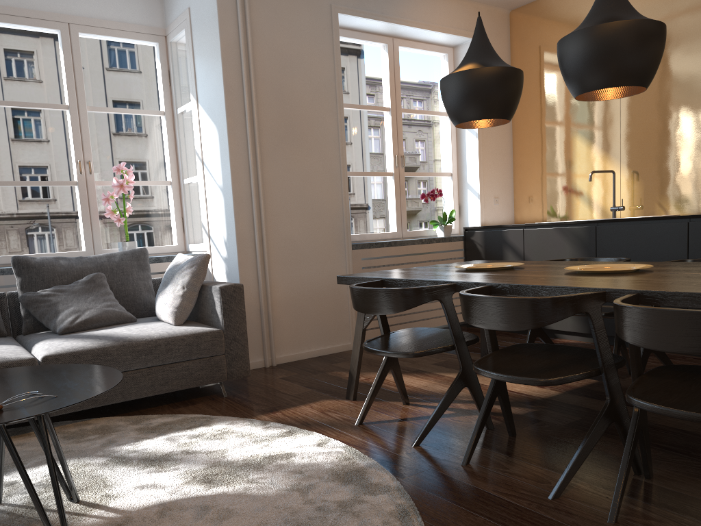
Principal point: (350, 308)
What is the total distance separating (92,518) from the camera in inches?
79.7

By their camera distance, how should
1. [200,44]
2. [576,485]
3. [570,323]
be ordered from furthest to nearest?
[570,323], [200,44], [576,485]

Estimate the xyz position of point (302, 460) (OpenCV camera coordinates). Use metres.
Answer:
(-0.19, 0.61, 2.43)

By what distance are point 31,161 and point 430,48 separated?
5409cm

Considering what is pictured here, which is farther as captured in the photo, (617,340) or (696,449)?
(617,340)

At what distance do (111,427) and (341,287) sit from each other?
207 centimetres

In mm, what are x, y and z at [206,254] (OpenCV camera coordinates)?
(-851, -319, 3575)

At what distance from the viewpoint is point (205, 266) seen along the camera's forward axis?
3.56 m

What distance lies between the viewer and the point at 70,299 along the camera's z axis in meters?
3.55

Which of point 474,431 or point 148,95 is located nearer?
point 474,431

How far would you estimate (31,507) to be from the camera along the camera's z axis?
7.03 ft

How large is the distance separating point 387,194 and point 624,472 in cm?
5774

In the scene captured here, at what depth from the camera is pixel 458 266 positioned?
321 centimetres

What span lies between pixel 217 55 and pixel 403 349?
253cm

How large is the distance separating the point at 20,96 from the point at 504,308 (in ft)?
191

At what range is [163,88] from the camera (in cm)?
466

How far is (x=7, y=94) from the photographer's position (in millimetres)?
49695

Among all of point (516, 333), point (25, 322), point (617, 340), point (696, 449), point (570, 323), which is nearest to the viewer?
point (696, 449)

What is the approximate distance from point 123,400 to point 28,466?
661 millimetres

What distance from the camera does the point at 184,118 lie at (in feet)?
90.6

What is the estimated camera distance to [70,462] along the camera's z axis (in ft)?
8.44

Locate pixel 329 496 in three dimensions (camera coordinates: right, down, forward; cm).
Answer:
(-7, 65, 209)

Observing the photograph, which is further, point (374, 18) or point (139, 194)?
point (139, 194)
